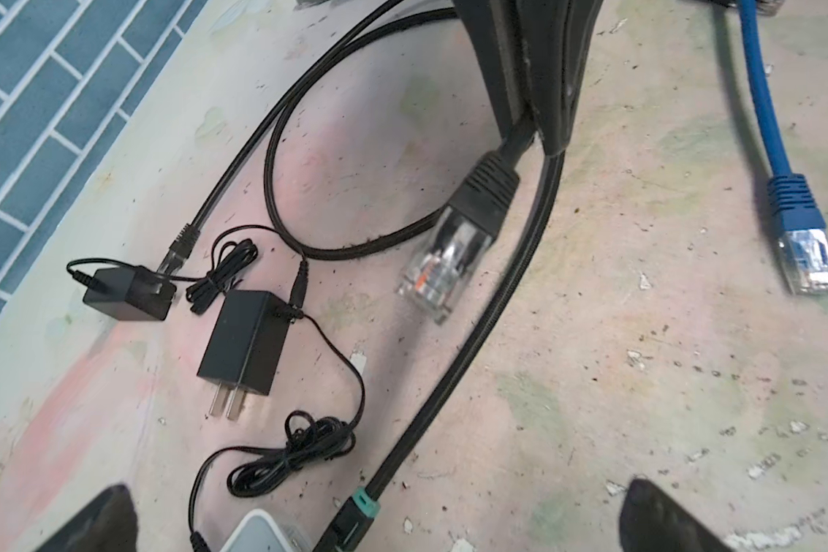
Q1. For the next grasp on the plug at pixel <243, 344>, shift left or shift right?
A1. For the plug at pixel <243, 344>, it's left.

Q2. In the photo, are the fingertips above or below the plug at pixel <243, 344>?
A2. In the photo, the fingertips are below the plug at pixel <243, 344>.

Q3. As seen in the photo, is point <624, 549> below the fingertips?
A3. Yes.

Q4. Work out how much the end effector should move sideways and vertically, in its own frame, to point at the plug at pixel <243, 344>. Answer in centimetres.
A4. Shift 6.8 centimetres left and 8.8 centimetres down.

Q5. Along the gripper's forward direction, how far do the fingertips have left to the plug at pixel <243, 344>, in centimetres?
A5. That'd be 14.9 centimetres.

